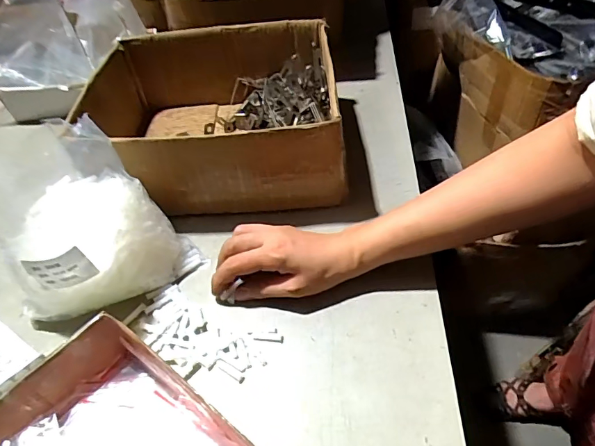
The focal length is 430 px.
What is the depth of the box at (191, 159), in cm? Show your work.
Opposite edges: (67, 117), (341, 117)
Real size ≈ 37.2 cm
Apparent size = 341 - 67 = 274 px
Depth = focal length * real size / apparent size = 430 * 37.2 / 274 = 58.4 cm
